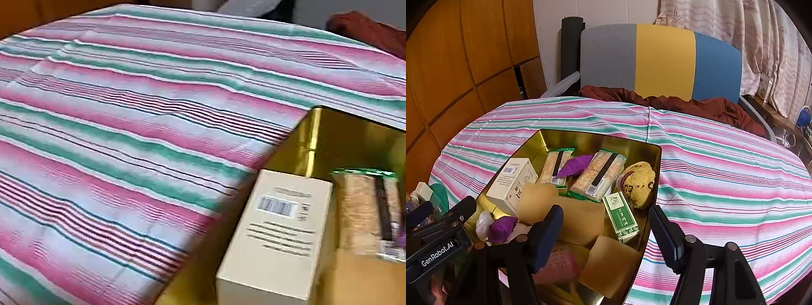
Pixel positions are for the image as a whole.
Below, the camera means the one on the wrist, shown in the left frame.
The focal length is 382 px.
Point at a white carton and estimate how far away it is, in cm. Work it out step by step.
Location: (275, 248)
Opposite edges: (231, 241), (318, 264)
Span in pixels = √((318 - 231)² + (264 - 241)²) = 90 px
Physical span ≈ 5.2 cm
Depth = focal length × physical span / span in pixels = 382 × 5.2 / 90 = 22.1 cm
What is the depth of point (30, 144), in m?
0.387
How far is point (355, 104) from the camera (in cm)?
40.7
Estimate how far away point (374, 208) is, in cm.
27.8
